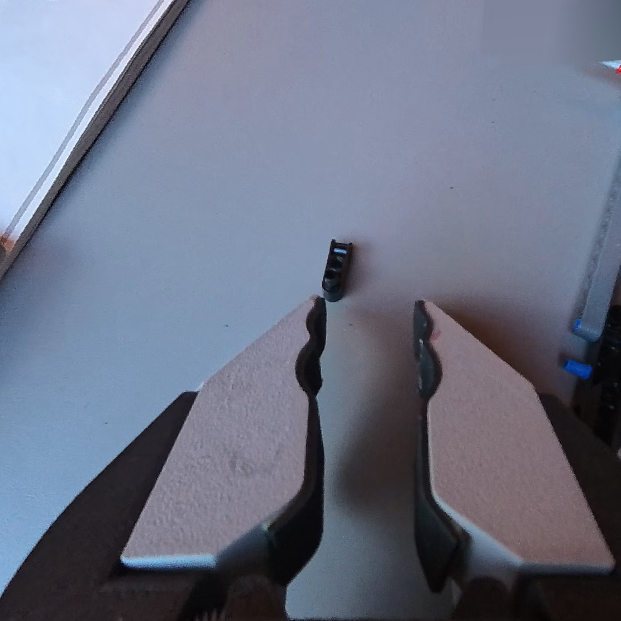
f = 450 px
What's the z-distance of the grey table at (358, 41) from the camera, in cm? 21.8 centimeters
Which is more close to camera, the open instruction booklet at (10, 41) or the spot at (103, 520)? the spot at (103, 520)
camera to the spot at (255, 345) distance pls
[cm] 11.1 centimeters
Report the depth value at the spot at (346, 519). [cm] 13.9 centimeters
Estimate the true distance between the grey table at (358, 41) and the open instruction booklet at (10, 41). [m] 0.148 meters
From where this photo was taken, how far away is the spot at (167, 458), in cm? 8.1 centimeters
